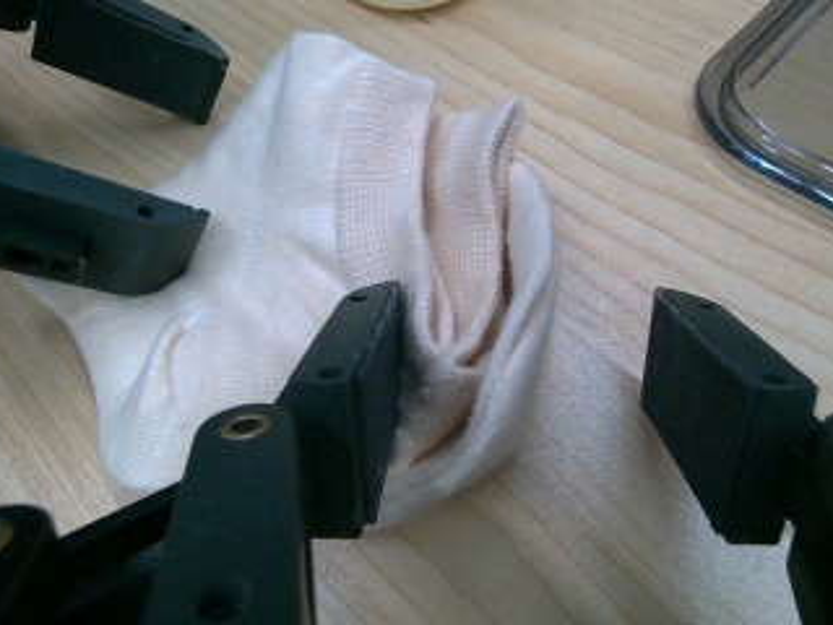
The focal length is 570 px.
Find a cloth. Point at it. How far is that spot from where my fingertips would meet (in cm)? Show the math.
Where the fingertips would meet: at (525, 345), depth ≈ 11.2 cm
Cloth: at (360, 191), depth ≈ 11.1 cm
Forward = object depth − fingertip depth = 11.1 − 11.2 = -0.1 cm
Right of the fingertips ≈ -3.2 cm
Down from the fingertips ≈ -3.0 cm
Straight-line distance = √(forward² + right² + down²) = √((-0.1)² + (-3.2)² + (-3.0)²) = 4.4 cm
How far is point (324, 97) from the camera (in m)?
0.114
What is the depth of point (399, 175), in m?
0.112
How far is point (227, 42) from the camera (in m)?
0.174
